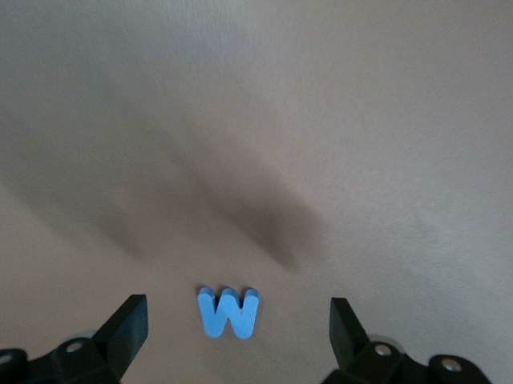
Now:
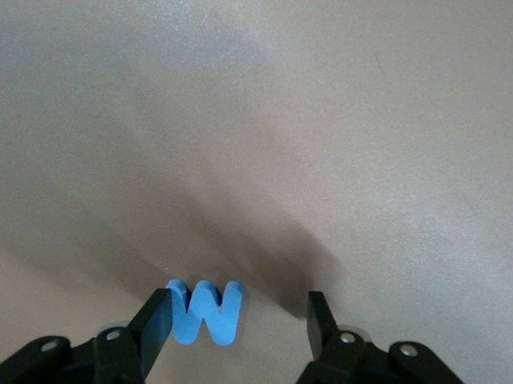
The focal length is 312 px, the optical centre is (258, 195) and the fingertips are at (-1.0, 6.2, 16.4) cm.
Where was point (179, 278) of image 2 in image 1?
[208, 285]
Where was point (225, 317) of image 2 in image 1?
[245, 316]
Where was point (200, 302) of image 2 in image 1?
[226, 305]
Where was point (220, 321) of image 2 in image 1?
[241, 319]
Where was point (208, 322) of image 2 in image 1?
[232, 321]
